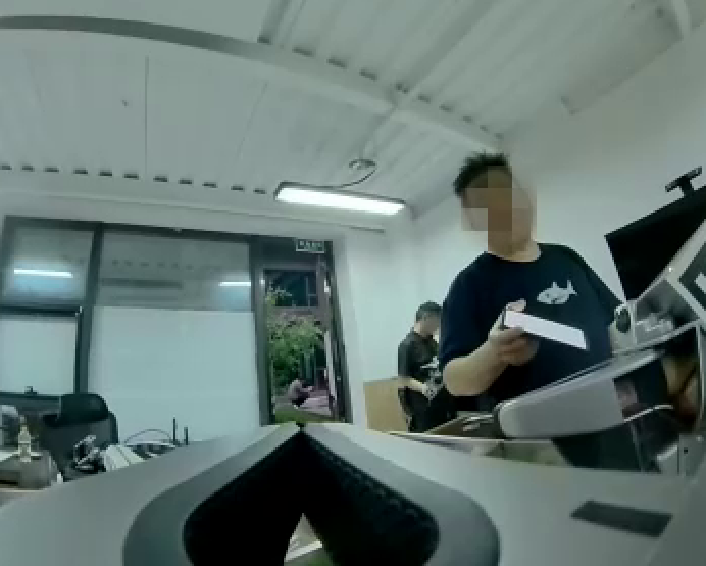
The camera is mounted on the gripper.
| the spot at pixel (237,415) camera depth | 2.77 metres. |
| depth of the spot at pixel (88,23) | 0.90 metres. |
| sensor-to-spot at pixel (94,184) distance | 2.18 metres. |
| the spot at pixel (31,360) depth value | 1.82 metres. |
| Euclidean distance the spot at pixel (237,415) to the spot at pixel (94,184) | 2.64 metres. |
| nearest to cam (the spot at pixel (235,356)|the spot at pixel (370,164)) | The spot at pixel (370,164). |
